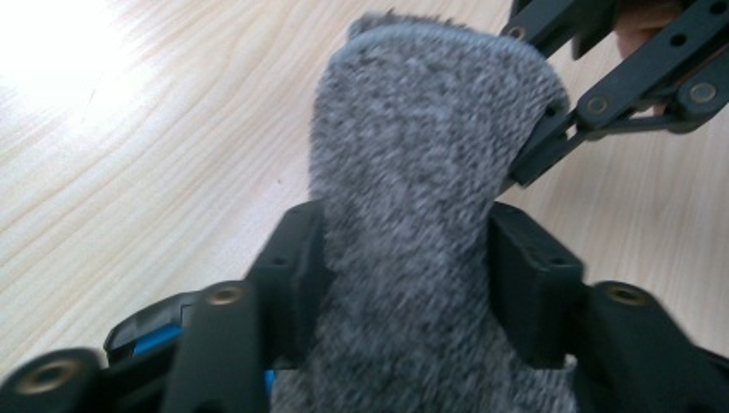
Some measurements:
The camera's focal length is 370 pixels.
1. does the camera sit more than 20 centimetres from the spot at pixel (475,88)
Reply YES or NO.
NO
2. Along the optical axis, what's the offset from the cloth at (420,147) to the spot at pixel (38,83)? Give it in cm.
10.5
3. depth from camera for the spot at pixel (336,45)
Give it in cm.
26.8
